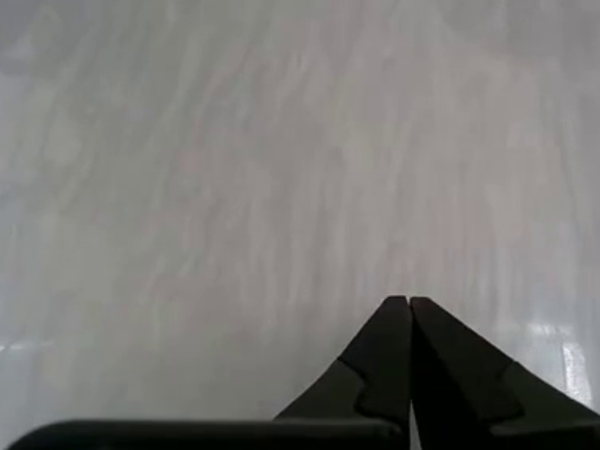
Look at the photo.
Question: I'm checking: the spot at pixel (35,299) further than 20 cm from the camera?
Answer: No.

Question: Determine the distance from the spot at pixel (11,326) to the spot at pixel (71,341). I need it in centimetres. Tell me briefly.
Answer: Looks like 2.0 cm.

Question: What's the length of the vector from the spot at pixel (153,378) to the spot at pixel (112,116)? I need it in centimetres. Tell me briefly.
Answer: About 8.8 cm, straight-line.

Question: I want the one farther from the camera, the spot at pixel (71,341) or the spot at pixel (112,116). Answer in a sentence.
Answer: The spot at pixel (112,116) is further.

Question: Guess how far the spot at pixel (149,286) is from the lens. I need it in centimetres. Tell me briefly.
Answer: Somewhere near 15.1 cm.

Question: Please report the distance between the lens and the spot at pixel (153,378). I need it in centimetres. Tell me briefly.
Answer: 14.0 cm, roughly.

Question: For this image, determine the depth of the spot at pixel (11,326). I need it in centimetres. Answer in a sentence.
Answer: It's about 15.5 cm away.

